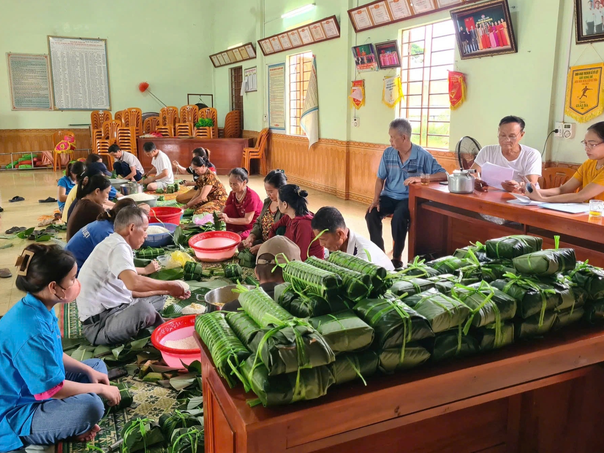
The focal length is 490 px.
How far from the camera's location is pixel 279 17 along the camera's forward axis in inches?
412

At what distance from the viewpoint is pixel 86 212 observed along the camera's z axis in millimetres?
4043

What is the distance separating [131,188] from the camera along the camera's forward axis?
6.43 metres

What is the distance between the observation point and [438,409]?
138 centimetres

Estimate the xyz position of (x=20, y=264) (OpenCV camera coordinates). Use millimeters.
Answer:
(-1171, 160, 2035)

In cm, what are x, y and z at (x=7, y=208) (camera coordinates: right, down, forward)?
(-465, -28, 771)

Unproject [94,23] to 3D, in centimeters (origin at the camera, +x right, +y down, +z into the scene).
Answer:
(-566, -552, 1335)

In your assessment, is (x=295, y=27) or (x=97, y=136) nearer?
(x=295, y=27)

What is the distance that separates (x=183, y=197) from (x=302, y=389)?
587 centimetres

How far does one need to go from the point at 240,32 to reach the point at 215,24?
2.32 m

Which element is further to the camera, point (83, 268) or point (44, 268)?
point (83, 268)

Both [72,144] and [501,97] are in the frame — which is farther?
[72,144]

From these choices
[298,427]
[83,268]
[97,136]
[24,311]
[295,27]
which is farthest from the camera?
[97,136]

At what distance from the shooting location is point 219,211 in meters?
5.71

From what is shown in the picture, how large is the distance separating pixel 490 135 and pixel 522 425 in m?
4.12

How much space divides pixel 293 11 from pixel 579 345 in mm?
9485

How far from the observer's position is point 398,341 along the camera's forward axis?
1316mm

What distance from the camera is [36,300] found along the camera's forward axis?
6.68 ft

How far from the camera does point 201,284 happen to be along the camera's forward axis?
4.24 m

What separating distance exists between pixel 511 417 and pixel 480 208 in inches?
72.6

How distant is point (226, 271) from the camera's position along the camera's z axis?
14.0 ft

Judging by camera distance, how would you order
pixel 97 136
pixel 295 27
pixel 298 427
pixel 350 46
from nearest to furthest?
1. pixel 298 427
2. pixel 350 46
3. pixel 295 27
4. pixel 97 136

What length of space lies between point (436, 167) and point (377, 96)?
320 centimetres
